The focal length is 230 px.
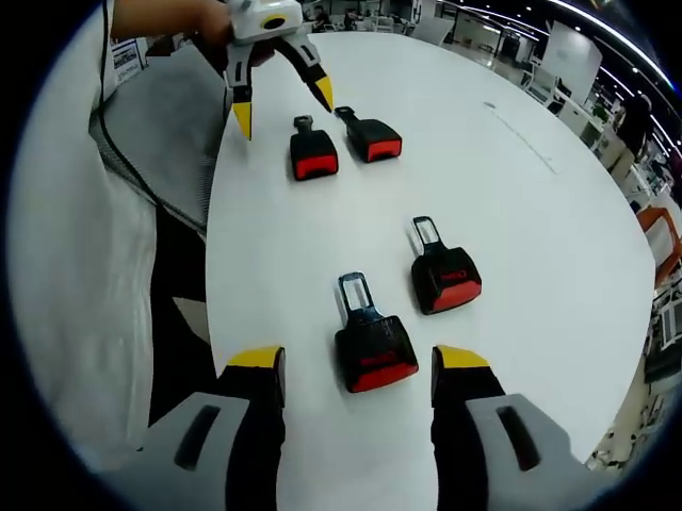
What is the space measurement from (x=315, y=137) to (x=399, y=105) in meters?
0.22

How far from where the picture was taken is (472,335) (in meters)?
0.17

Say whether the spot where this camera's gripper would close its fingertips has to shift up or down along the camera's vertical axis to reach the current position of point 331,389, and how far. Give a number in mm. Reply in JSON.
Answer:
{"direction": "down", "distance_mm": 38}

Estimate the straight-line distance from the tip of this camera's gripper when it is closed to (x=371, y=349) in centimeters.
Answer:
2.0

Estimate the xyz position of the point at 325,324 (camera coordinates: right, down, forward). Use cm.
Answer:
(-1.7, 5.4, 17.2)

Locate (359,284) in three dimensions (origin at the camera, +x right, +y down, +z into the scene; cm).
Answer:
(1.0, 2.4, 17.9)

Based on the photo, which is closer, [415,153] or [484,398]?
[484,398]

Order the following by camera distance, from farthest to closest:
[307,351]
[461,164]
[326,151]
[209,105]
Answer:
[209,105] → [461,164] → [326,151] → [307,351]

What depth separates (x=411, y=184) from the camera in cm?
25.0

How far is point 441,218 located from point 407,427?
0.670 feet

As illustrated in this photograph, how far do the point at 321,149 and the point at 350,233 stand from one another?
102 millimetres

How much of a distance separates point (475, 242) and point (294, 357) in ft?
0.68

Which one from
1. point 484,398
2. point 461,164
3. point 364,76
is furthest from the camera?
point 364,76

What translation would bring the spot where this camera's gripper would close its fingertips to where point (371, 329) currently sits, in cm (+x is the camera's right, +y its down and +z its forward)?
(1.3, -1.0, 2.4)

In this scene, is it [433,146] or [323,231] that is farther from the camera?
[433,146]

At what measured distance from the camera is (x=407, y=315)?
17.6 cm

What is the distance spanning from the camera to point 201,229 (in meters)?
0.22

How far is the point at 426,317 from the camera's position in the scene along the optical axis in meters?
0.18

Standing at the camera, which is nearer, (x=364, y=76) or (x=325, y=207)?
(x=325, y=207)

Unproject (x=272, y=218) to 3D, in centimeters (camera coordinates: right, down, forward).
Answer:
(-7.6, -3.7, 22.0)

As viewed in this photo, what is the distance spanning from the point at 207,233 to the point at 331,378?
0.625ft

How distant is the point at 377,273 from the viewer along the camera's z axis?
0.20 meters

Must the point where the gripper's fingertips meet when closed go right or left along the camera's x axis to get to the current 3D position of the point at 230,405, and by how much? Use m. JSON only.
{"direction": "left", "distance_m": 0.043}

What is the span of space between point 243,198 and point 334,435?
25.0 centimetres

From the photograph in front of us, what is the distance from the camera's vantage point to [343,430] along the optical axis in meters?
0.13

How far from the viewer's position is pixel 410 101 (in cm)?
36.5

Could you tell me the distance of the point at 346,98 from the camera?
35.8 centimetres
